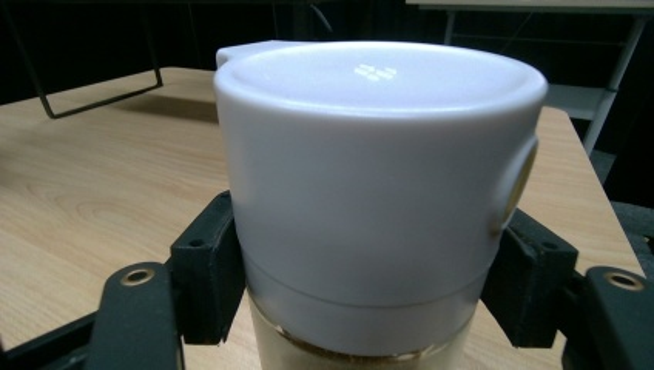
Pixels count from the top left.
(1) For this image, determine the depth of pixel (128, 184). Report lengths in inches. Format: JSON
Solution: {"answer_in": 13.0}
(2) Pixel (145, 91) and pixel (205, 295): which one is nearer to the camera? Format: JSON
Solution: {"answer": "pixel (205, 295)"}
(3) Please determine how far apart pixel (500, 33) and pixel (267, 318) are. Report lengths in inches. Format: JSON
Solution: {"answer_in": 72.3}
